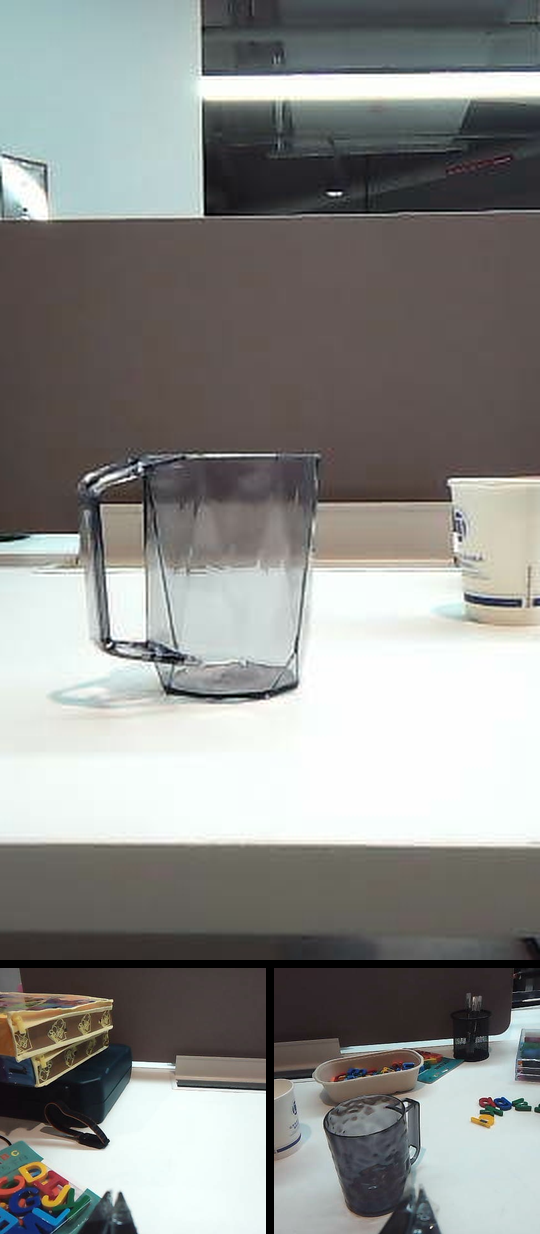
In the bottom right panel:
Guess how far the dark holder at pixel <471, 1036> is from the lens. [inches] I'd estimate 24.8 in.
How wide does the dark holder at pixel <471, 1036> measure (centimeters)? It's about 7.6 cm across.
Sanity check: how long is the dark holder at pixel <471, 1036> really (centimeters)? I'd put the dark holder at pixel <471, 1036> at 10.9 cm.
